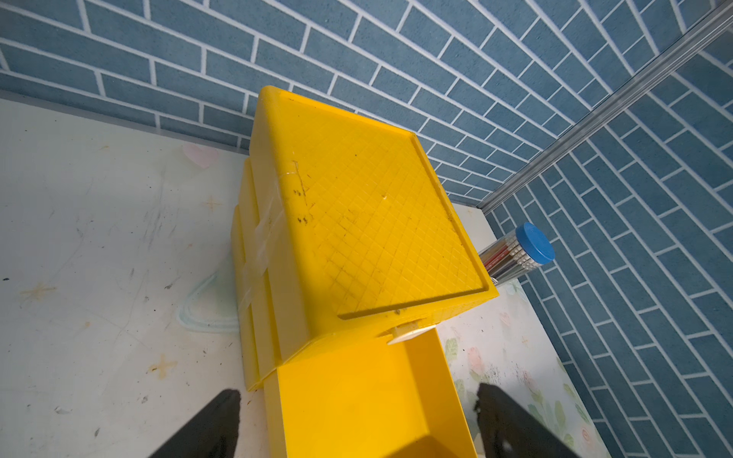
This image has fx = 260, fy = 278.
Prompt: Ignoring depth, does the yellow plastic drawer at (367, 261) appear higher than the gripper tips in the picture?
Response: yes

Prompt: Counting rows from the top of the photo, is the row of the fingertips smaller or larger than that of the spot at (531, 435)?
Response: smaller

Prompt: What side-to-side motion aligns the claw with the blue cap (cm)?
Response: 26.9 right

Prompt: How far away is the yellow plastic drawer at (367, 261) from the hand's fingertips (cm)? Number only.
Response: 9.5

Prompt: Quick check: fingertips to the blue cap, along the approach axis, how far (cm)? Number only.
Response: 29.1

